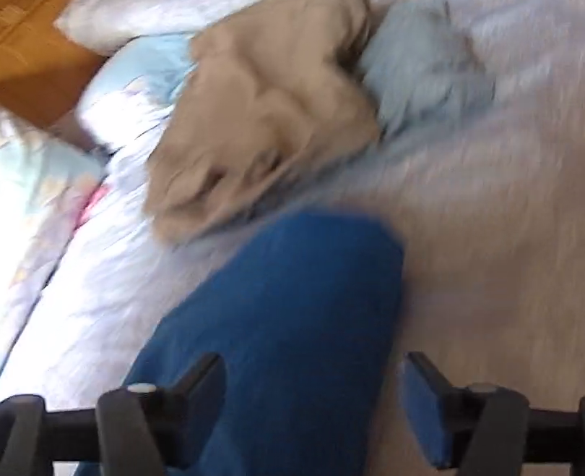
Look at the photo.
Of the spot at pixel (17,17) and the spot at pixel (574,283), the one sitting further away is the spot at pixel (17,17).
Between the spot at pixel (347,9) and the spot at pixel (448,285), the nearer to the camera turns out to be the spot at pixel (448,285).
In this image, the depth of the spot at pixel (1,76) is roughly 106.9 cm.
